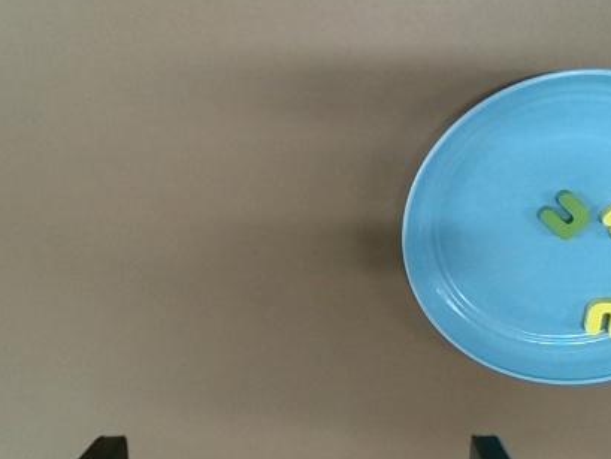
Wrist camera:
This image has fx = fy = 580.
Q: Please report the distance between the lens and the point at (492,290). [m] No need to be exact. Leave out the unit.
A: 0.37
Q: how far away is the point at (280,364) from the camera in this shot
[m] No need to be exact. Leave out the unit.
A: 0.43
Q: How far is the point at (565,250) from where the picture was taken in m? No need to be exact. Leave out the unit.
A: 0.35
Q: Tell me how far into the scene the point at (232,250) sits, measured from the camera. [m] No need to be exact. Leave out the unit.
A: 0.41
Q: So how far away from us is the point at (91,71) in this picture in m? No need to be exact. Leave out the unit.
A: 0.38
